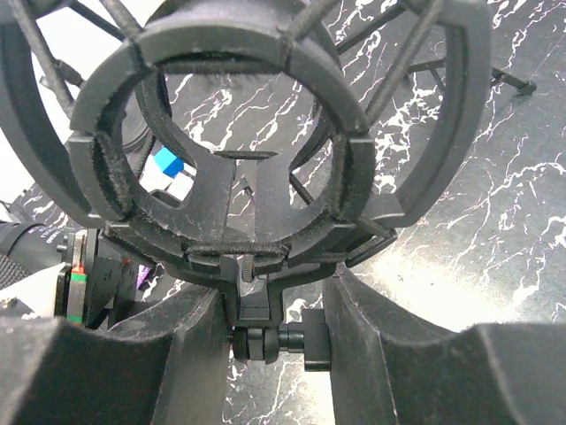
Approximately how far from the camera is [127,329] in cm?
7.0

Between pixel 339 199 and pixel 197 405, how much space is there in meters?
0.056

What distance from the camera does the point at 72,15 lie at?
0.585 m

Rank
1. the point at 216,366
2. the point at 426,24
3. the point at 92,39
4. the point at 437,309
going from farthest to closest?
the point at 92,39 > the point at 437,309 > the point at 216,366 > the point at 426,24

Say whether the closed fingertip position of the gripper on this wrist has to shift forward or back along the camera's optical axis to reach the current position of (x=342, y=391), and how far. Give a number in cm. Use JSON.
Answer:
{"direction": "back", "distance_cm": 5.3}

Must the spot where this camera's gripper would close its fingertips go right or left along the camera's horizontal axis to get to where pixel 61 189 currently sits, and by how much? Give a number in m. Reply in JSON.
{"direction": "left", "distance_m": 0.048}

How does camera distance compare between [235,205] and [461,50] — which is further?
[235,205]

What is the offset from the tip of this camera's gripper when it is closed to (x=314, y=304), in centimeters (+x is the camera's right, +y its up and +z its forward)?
(4.0, -8.9, 27.9)

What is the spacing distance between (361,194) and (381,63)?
47.2 centimetres

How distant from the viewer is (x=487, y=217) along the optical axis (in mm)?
393

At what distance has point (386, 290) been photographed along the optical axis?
15.99 inches

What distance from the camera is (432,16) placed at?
0.200 ft

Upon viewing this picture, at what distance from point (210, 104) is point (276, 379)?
0.418 metres

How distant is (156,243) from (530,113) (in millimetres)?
475

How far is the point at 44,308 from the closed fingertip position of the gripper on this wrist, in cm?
11.5

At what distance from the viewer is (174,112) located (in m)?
0.578

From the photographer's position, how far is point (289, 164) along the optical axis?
0.125m

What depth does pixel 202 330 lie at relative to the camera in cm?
7.9

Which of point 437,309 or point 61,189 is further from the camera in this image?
point 437,309

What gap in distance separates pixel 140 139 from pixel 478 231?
20.12 inches

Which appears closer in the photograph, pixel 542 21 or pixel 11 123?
pixel 11 123

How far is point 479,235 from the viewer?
39.1 cm

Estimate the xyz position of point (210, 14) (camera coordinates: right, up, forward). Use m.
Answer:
(-0.011, 0.031, 0.054)

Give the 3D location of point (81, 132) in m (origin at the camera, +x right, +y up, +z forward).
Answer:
(-0.039, 0.016, 0.066)

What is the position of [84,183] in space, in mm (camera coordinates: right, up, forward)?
(-42, 7, 73)

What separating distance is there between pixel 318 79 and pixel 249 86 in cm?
51.8

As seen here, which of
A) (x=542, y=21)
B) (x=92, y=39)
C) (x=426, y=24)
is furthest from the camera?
(x=92, y=39)
